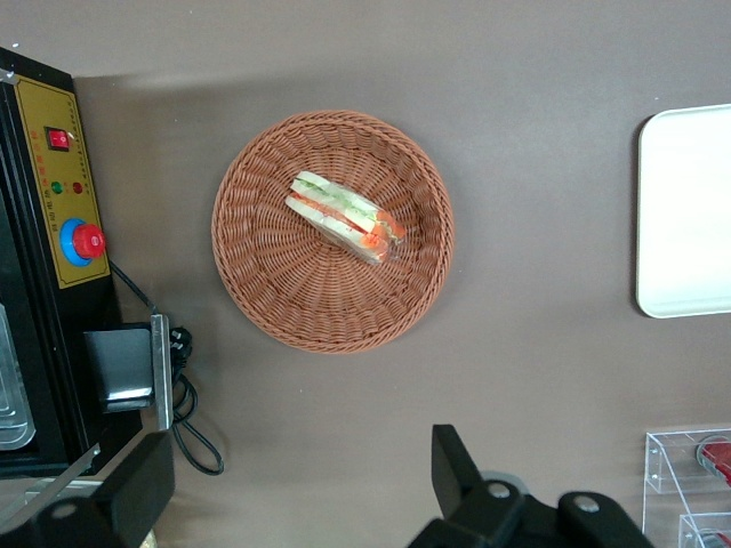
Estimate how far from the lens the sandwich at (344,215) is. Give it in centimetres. 47.6 centimetres
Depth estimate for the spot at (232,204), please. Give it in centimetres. 54.7 centimetres
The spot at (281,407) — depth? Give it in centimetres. 64.6 centimetres
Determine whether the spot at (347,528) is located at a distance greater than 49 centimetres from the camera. yep
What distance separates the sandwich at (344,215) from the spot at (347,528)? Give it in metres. 0.499 metres
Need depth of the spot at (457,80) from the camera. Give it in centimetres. 55.1 centimetres
